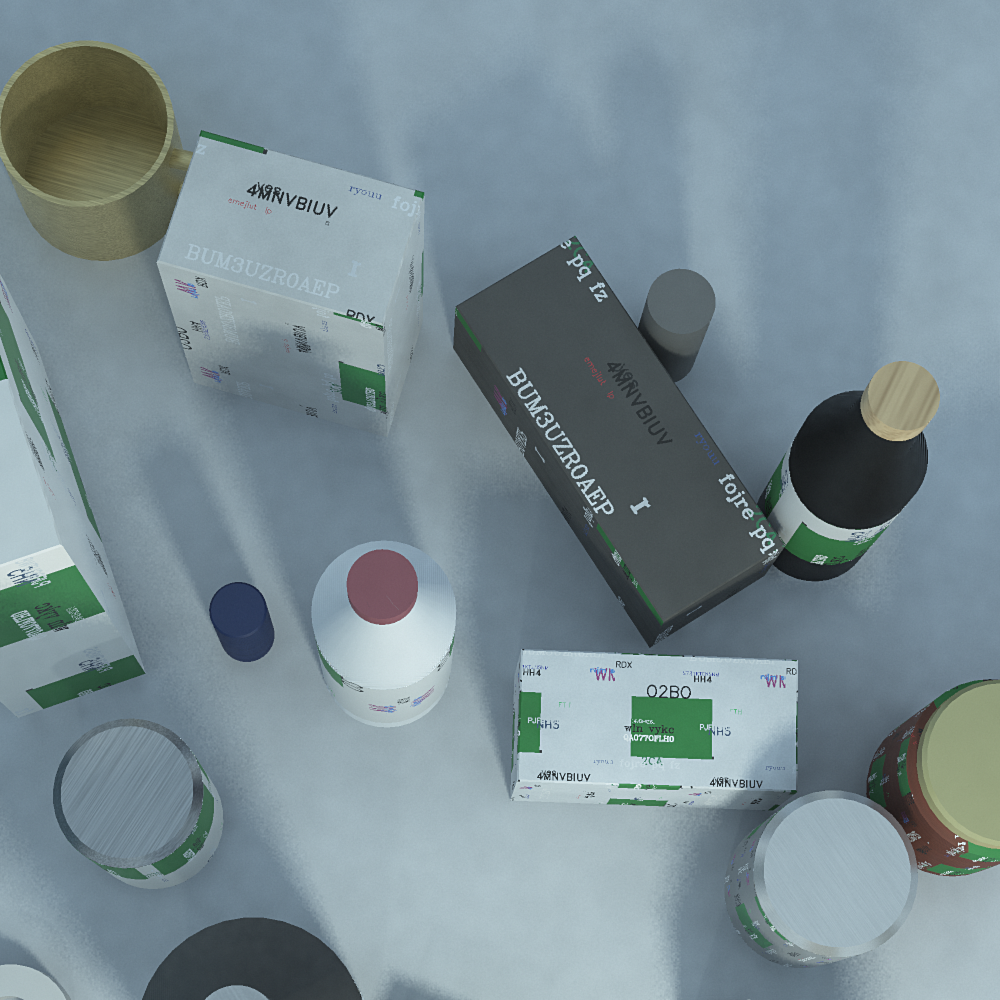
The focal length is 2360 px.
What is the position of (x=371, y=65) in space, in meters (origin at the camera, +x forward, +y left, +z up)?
(1.253, 0.068, 0.231)

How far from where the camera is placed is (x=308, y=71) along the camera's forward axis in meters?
1.25

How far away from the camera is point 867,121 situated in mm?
1255

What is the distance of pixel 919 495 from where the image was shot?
1207 mm

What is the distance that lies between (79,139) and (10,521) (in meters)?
0.39

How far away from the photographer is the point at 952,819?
1.04m

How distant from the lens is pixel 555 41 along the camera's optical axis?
1260 mm

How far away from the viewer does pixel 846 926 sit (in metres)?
1.04

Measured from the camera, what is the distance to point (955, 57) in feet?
4.15

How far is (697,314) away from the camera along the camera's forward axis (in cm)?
113.7

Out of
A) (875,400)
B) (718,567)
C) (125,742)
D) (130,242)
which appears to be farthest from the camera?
(130,242)

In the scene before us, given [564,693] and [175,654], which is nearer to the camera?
[564,693]

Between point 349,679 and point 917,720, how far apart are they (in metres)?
0.26

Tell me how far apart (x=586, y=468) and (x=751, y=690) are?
0.435 ft

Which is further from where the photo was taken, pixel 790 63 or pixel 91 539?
pixel 790 63

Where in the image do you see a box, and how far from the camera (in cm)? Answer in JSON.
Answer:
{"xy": [654, 730], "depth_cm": 109.4}

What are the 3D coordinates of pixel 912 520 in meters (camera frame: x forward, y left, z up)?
(1.203, -0.211, -0.010)

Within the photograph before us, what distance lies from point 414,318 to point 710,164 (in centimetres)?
19.4

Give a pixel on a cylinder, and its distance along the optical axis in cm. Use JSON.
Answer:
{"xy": [242, 621], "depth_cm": 111.1}
